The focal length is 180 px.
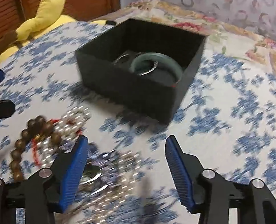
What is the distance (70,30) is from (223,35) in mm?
978

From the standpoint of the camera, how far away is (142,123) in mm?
193

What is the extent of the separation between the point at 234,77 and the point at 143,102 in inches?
6.53

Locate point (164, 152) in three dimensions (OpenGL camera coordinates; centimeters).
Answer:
(2.6, -4.1, -16.9)

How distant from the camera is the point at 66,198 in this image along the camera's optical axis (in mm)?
68

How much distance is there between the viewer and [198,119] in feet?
0.637

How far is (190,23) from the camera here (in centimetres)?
106.5

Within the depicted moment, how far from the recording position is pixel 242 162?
0.512ft

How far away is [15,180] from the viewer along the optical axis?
0.134 metres

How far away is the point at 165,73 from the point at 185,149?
0.388ft

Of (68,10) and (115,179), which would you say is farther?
(68,10)

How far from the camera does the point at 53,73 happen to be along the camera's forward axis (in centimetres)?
25.5

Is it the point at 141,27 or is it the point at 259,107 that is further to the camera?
the point at 141,27

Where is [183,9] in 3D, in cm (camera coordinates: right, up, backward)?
(37.5, 79.4, -118.4)

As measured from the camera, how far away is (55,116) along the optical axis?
19.9cm

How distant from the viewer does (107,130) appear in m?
0.188

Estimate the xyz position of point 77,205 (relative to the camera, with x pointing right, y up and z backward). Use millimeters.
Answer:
(-52, -85, -133)

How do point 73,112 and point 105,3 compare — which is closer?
point 73,112

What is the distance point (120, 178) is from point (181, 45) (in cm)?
19.6

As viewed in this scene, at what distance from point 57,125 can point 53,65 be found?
0.149 meters

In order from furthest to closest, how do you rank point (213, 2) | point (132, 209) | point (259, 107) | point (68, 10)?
point (213, 2) > point (68, 10) > point (259, 107) > point (132, 209)

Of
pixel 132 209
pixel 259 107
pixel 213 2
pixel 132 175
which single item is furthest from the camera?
pixel 213 2

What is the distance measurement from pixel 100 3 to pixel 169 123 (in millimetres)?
1254
